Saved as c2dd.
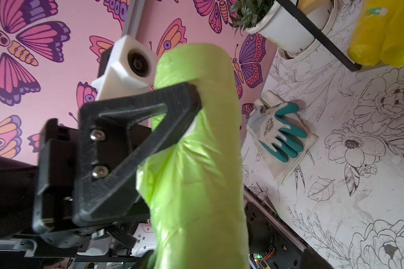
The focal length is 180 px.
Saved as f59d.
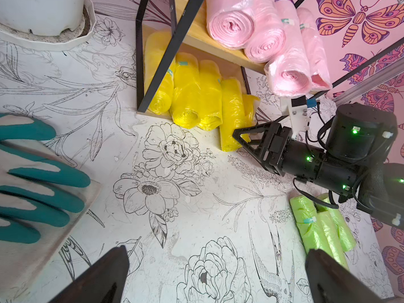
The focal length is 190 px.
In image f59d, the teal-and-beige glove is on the left.
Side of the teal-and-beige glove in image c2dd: right.
